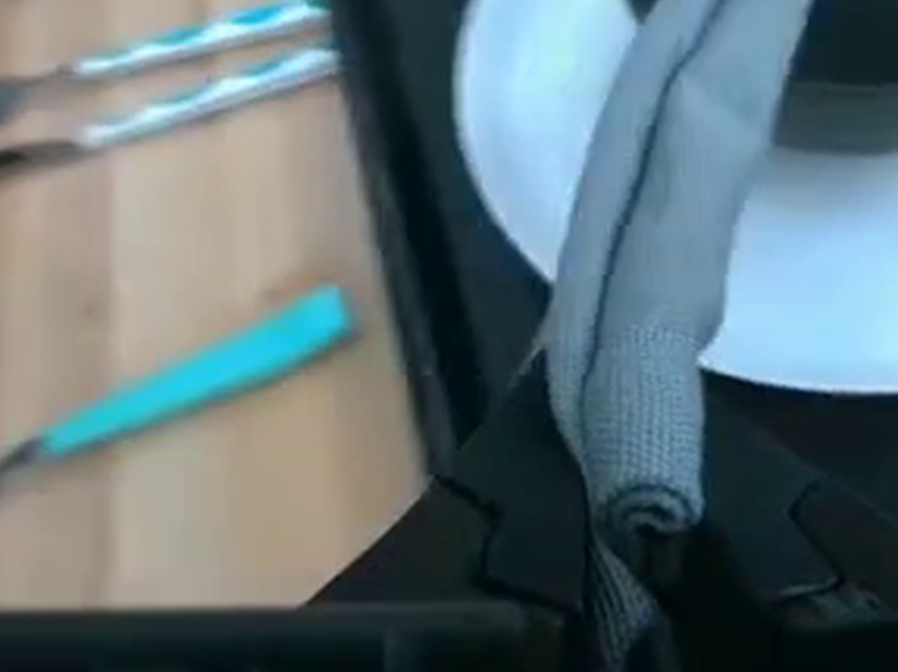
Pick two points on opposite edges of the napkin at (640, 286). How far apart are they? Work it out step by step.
Physical span ≈ 1.7 cm
Edges: (557, 268), (725, 306)
Span in the image = √((725 − 557)² + (306 − 268)²) = 172 px
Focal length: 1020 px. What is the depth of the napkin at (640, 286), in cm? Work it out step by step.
Distance from the camera = focal length × physical span / span in the image = 1020 × 1.7 / 172 = 10.1 cm
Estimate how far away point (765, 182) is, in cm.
34.1
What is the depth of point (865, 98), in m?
0.263
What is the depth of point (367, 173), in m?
0.362
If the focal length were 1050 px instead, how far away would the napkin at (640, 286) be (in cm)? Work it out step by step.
Distance from the camera = focal length × physical span / span in the image = 1050 × 1.7 / 172 = 10.4 cm
